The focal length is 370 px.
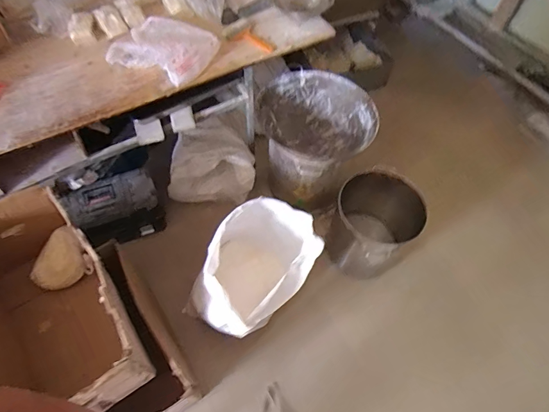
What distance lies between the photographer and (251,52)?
132.8cm

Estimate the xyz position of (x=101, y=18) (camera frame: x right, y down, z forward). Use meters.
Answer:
(-0.614, -0.662, 1.305)

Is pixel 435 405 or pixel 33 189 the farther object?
pixel 435 405

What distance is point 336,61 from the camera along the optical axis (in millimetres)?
2310

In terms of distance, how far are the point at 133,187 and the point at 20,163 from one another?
0.44 metres

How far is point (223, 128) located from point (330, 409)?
1243 millimetres

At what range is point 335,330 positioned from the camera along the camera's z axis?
1.60m

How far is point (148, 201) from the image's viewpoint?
153.3 cm

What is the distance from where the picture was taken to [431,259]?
5.309 ft

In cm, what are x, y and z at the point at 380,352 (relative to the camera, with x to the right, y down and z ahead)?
(44.2, 61.0, 153.4)

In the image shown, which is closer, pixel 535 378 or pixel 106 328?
pixel 106 328

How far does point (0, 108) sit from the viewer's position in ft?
3.73

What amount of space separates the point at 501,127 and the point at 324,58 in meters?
1.10

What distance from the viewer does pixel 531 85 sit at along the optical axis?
7.198 ft

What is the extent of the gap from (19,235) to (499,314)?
1851 millimetres

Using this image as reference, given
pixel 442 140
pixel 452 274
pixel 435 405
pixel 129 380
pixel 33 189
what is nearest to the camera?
pixel 129 380

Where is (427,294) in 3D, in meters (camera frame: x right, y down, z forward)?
(0.649, 0.377, 1.564)

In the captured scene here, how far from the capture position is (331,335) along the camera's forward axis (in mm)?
1593

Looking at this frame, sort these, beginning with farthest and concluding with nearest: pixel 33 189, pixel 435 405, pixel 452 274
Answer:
pixel 452 274 → pixel 435 405 → pixel 33 189

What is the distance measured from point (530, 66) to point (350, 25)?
112.5cm

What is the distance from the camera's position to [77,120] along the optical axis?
113.0cm

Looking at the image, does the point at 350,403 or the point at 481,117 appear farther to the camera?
the point at 481,117

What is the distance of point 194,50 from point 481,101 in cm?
172.9
